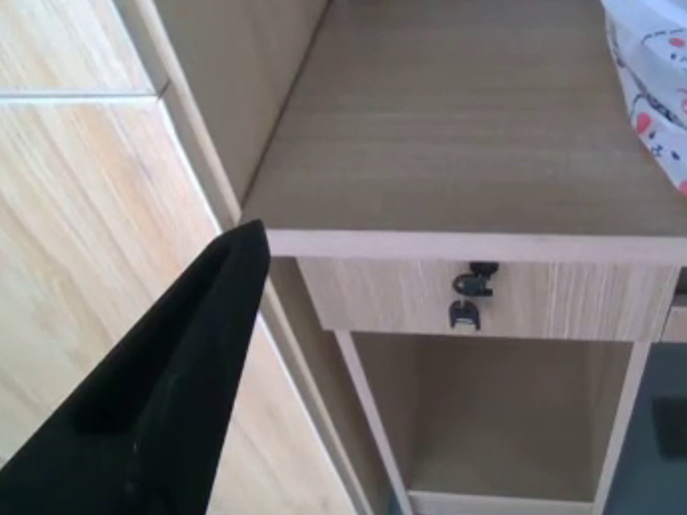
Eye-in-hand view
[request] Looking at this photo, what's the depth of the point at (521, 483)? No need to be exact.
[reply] Roughly 90 cm.
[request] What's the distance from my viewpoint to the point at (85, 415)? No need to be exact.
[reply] The depth is 9 cm.
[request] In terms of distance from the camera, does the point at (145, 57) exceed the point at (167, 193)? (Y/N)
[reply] N.
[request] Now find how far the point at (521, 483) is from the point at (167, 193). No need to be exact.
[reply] It's about 67 cm.
